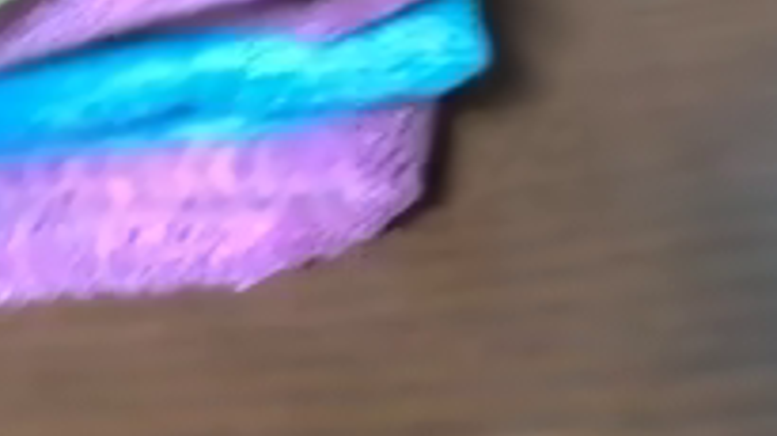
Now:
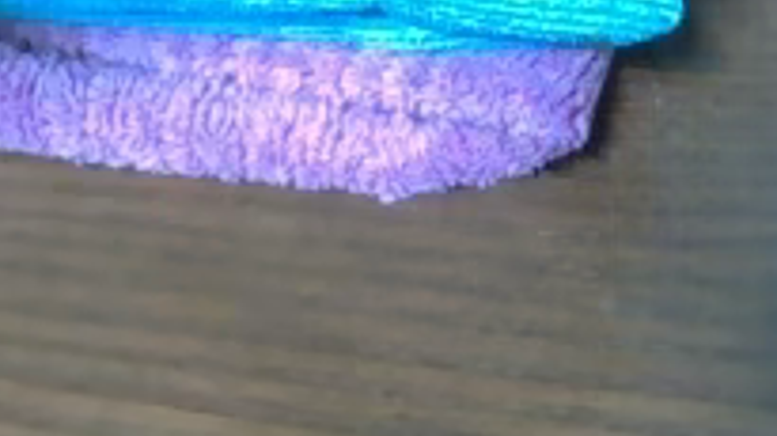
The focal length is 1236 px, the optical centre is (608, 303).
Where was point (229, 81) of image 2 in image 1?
[67, 201]
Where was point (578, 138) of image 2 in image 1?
[411, 192]
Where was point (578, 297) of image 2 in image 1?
[441, 349]
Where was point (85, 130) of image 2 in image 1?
out of view
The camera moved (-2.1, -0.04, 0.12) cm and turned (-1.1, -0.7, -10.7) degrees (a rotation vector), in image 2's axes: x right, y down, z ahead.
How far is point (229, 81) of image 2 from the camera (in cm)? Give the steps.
Match in image 1: (67, 201)
Lens distortion: small
Corrected for the turn = (67, 201) rotated by (1.1, 0.7, 10.7) degrees = (114, 81)
Parallax in x = 114 - 229 = -115 px
Pixels from centre = 114 - 608 = -494 px
Depth = (focal length * move right - pixels from centre * move ahead) / parallax = (1236 * (-2.1) - (-494) * 0.12) / (-115) = (-2595.6 - (-59.28)) / (-115) = -2536.32 / (-115) = 22.1 cm
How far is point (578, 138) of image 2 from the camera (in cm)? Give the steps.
Match in image 1: (411, 192)
Lens distortion: small
Corrected for the turn = (411, 192) rotated by (1.1, 0.7, 10.7) degrees = (452, 135)
Parallax in x = 452 - 578 = -126 px
Pixels from centre = 452 - 608 = -156 px
Depth = (focal length * move right - pixels from centre * move ahead) / parallax = (1236 * (-2.1) - (-156) * 0.12) / (-126) = (-2595.6 - (-18.72)) / (-126) = -2576.88 / (-126) = 20.5 cm
